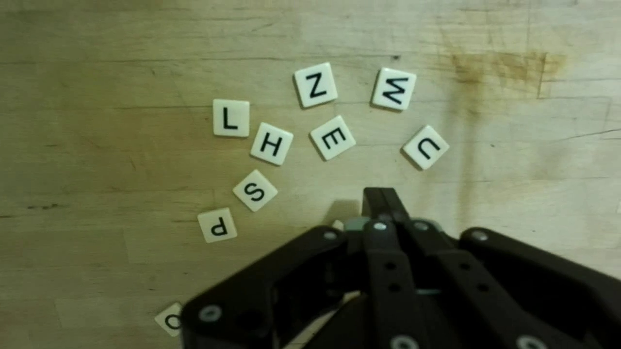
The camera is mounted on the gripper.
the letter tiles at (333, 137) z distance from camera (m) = 0.191
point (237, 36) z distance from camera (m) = 0.177
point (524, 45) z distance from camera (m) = 0.181
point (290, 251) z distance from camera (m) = 0.111
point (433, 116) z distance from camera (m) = 0.192
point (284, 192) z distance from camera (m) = 0.204
